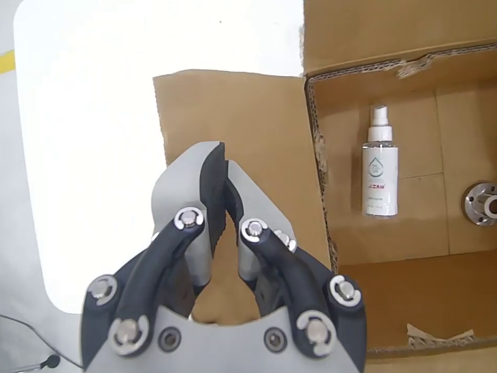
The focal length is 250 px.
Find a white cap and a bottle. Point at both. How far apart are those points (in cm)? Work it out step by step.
White cap: at (380, 130), depth ≈ 29.8 cm
Bottle: at (380, 153), depth ≈ 29.3 cm
Difference across the image ≈ 2.8 cm
Depth difference = 29.8 − 29.3 = 0.5 cm
Straight-line distance = √(difference across the image² + depth difference²) = √(2.8² + 0.5²) = 2.8 cm
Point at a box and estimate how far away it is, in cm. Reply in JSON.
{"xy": [435, 1], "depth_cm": 14.1}
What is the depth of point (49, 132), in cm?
43.0
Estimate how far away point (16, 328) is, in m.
1.218
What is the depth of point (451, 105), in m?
0.306
